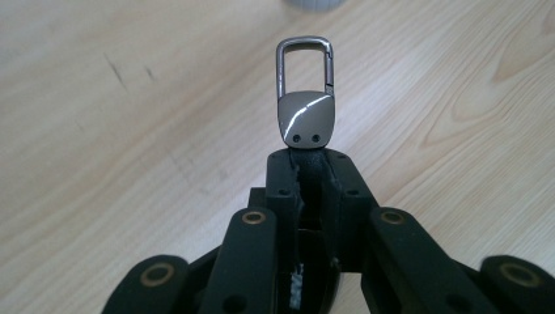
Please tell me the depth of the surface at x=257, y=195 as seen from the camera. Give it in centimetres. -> approximately 9.2 centimetres
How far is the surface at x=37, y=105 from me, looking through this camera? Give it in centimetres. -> approximately 21.3 centimetres
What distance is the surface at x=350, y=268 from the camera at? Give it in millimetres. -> approximately 82 millimetres
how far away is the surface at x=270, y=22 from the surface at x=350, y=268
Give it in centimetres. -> approximately 19.6 centimetres
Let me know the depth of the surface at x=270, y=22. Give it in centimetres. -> approximately 22.0 centimetres
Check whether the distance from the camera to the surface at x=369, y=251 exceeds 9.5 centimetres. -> no
